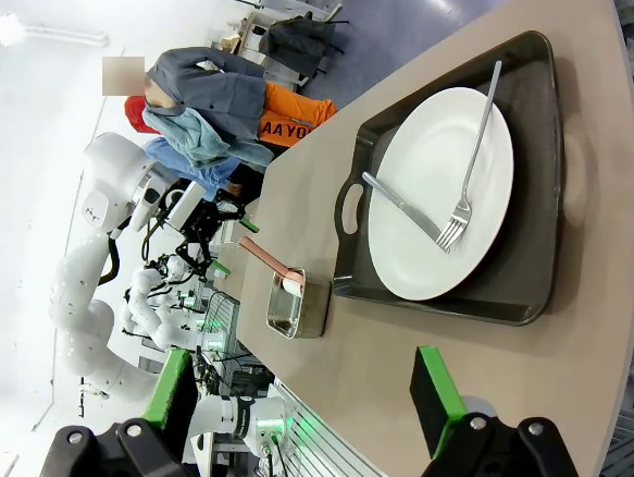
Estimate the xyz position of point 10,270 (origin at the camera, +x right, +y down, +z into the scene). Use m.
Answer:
(-3.682, 0.351, 3.708)

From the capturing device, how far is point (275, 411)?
109.1 centimetres

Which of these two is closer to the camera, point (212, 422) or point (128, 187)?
point (128, 187)

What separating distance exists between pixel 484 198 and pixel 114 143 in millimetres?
586

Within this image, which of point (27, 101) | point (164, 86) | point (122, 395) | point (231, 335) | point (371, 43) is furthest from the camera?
point (27, 101)

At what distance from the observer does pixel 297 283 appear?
2.339 feet

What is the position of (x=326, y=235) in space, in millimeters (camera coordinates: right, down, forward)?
(19, -5, 760)

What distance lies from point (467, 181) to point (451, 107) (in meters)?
0.112

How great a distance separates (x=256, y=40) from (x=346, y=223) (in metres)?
3.643

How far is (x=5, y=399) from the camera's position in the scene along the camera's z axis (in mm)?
3772

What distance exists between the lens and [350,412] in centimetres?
54.1

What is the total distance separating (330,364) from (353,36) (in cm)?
299.7

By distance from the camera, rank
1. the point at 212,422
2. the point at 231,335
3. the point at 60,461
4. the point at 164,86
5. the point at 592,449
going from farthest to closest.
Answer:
the point at 231,335, the point at 164,86, the point at 212,422, the point at 592,449, the point at 60,461

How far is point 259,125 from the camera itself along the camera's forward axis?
76.89 inches

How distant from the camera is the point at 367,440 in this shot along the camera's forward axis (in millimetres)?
486

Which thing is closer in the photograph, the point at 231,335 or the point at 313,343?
the point at 313,343

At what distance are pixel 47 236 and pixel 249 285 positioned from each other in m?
4.057

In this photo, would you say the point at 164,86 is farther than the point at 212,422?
Yes

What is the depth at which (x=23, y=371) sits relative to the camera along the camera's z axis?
389.2 centimetres

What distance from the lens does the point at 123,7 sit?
139.20 inches

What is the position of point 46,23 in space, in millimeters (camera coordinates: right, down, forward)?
(-3211, -2607, 3400)

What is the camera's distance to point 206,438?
214.0 cm

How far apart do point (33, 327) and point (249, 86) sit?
4251 millimetres
